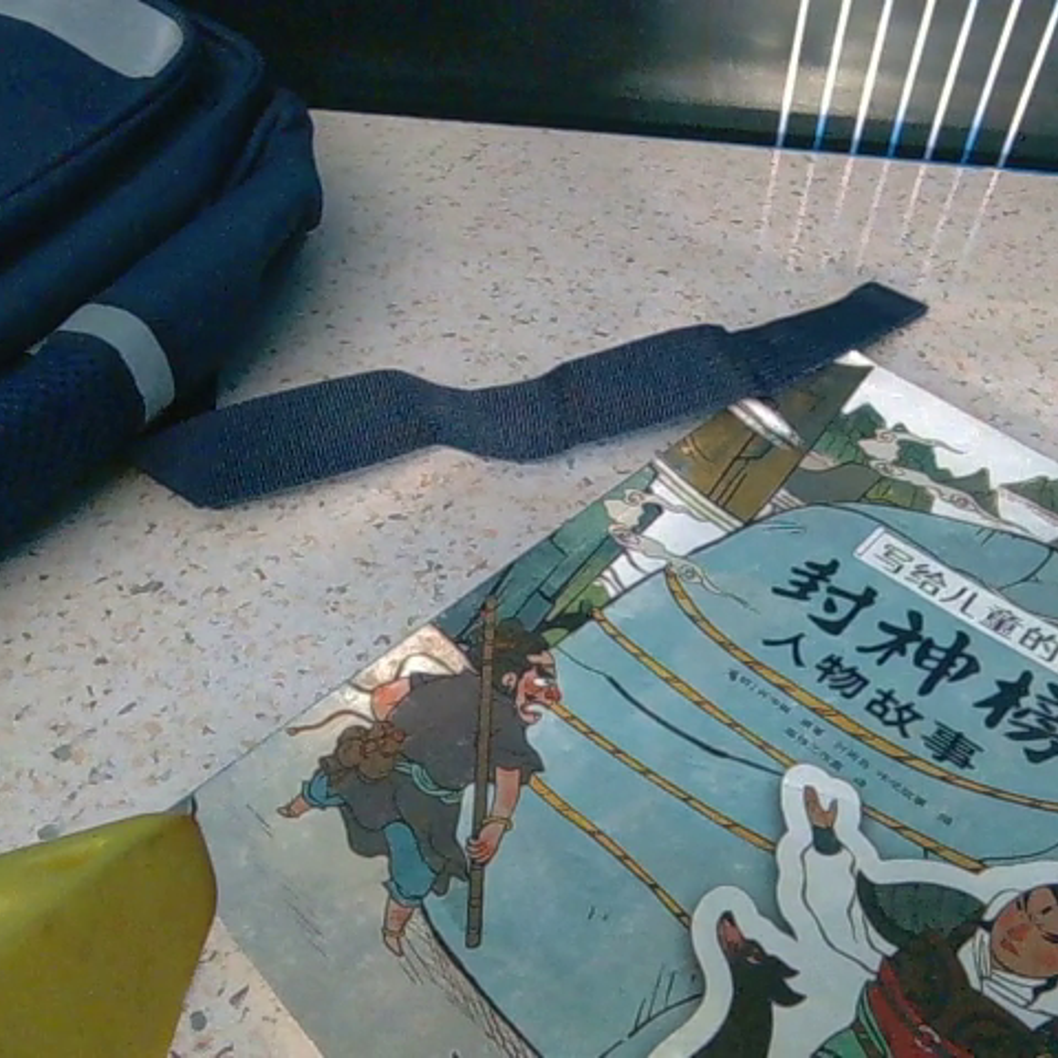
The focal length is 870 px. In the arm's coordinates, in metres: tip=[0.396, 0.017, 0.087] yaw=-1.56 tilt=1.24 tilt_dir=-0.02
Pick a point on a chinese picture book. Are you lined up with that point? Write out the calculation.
Chinese picture book: at (843, 730)
Where the gripper would land if it went straight down: (605, 1049)
Error right in the picture ≈ 0.052 m
Error up in the picture ≈ 0.063 m
Picture right, in the arm's axes = (cos(yaw), sin(yaw)) = (cos(-1.56), sin(-1.56)) = (0.011, -1.000)
Picture up, in the arm's axes = (-sin(yaw), cos(yaw)) = (1.000, 0.011)
Move = error right × picture right + error up × picture up = 0.052 × (0.011, -1.000) + 0.063 × (1.000, 0.011) = (0.064, -0.051) m
Target = tip + move = (0.396, 0.017) + (0.064, -0.051) = (0.460, -0.034) m
Distance to move = √(0.064² + (-0.051)²) = 0.082 m
Lined up (within 0.02 m)? 0.082 ≥ 0.02, so no
